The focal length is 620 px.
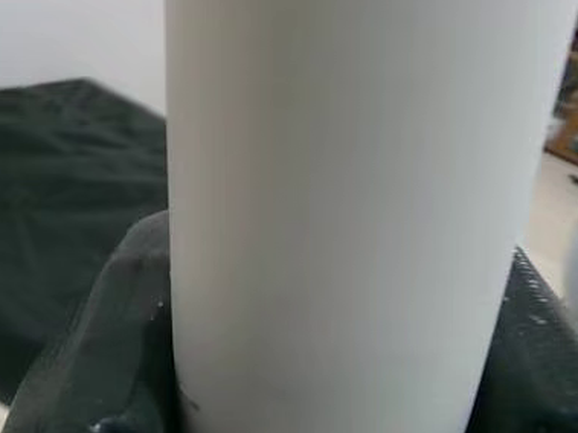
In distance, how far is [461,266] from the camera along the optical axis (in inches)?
2.19

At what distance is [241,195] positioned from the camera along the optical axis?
0.175 feet

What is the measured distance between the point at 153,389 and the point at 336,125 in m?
0.029

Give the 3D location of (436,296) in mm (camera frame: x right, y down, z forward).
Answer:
(13, 7, 55)

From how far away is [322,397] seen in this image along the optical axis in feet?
0.185

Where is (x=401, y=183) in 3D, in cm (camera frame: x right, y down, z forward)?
(1.0, -0.3, 5.5)

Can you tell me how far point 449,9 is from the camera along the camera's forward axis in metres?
0.053

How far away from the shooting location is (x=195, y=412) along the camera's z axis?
2.41 inches

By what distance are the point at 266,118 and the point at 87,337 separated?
0.028 m

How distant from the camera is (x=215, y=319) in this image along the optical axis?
56mm

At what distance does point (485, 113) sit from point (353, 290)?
2.1 centimetres

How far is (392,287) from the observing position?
5.4 centimetres

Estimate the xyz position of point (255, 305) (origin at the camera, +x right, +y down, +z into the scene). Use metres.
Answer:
(-0.003, 0.008, 0.054)

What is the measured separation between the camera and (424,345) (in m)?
0.056

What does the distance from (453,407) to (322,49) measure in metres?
0.036

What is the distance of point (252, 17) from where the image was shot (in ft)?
0.177

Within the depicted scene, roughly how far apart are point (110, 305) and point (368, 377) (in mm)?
27
